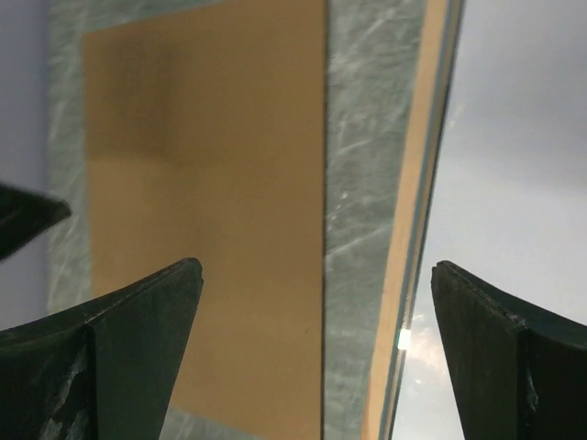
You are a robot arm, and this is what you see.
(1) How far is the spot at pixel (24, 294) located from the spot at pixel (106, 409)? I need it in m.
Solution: About 0.555 meters.
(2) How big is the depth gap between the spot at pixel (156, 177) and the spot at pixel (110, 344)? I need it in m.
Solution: That's about 0.337 meters.
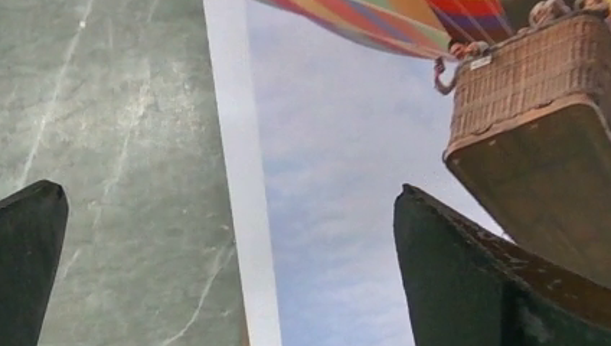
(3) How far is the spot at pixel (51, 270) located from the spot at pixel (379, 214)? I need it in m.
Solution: About 0.204 meters.
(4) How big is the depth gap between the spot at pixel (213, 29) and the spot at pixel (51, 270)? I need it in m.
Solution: That's about 0.116 meters.
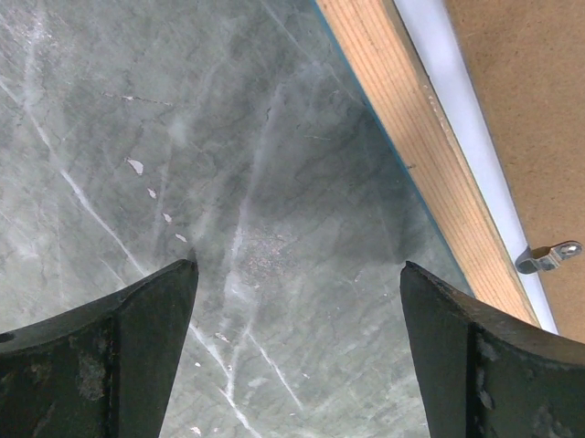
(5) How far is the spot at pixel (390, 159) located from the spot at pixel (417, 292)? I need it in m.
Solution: About 0.046 meters.
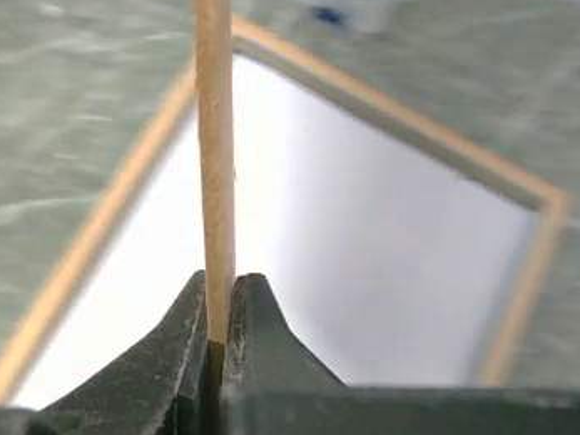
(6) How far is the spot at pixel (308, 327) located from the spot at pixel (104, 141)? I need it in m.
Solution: About 0.225 meters.
